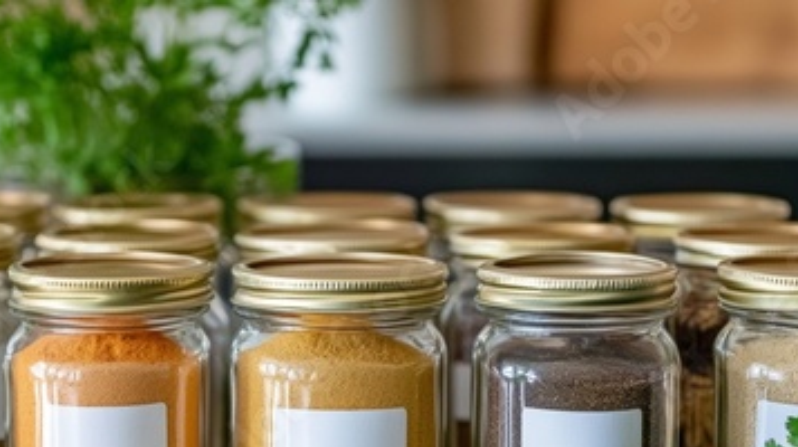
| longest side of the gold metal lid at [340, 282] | 64mm |
